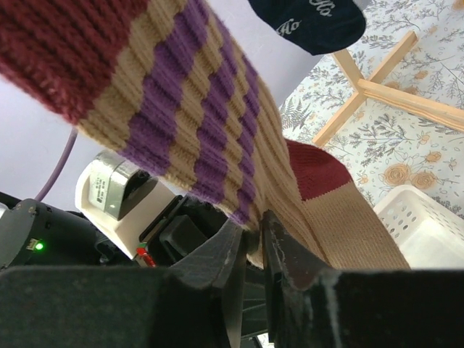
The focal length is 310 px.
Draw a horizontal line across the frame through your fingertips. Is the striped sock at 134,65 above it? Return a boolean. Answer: true
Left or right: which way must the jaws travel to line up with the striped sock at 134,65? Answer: left
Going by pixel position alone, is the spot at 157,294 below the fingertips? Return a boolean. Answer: true
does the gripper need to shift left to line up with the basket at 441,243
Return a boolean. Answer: false
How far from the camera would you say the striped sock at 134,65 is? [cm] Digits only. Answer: 7.1
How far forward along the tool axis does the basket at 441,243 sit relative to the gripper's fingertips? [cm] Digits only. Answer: 10.3
